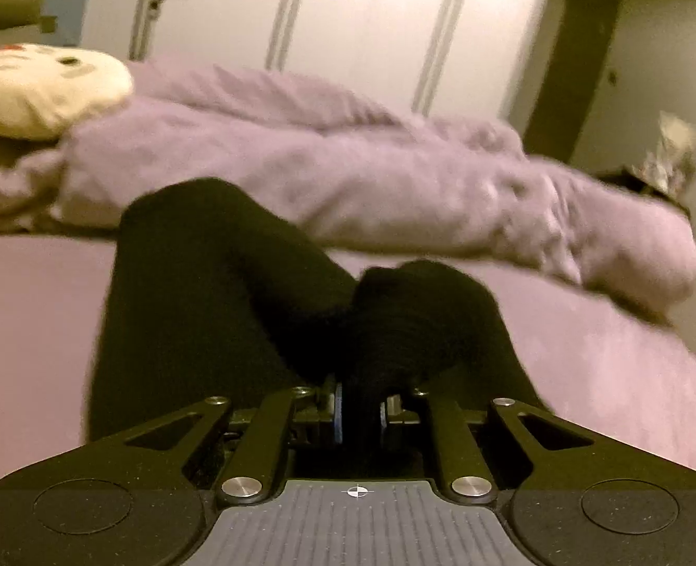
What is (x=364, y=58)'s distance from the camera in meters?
1.776

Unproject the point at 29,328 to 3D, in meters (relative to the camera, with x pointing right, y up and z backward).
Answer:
(-0.300, -0.044, -0.275)

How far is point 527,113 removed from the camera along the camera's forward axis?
3358 mm

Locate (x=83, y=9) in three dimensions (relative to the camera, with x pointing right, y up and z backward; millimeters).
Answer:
(-1509, 1539, -1398)

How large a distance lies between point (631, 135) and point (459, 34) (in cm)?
152.0

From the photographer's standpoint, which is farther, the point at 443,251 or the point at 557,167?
the point at 557,167

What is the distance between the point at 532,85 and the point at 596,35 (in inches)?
35.54

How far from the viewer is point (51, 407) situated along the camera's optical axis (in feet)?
0.738

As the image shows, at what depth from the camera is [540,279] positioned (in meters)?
0.581

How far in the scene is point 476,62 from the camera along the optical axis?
5.837 ft

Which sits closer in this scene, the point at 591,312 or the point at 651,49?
the point at 591,312

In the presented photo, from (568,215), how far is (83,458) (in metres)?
0.712

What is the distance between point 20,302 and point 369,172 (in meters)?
0.450

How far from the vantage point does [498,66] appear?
178.7 cm

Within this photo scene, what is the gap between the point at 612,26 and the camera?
221.7 cm

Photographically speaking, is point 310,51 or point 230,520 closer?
point 230,520

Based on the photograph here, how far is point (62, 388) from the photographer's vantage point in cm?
24.2

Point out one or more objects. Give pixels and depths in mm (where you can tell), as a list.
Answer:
- rumpled purple duvet [355, 170]: 496 mm
- bed [16, 325]
